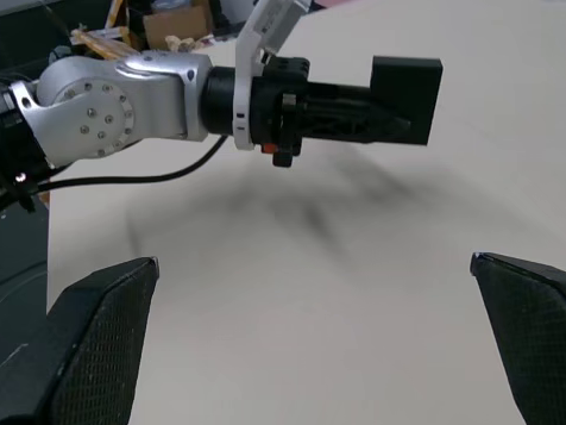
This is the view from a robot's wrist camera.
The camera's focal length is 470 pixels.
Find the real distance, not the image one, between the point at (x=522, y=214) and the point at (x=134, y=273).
~312 mm
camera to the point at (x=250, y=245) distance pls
~352 mm
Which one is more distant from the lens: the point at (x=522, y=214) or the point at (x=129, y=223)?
The point at (x=129, y=223)
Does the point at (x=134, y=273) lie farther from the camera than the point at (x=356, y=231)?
No
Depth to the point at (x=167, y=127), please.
~323 mm
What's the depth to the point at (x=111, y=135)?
~307 mm
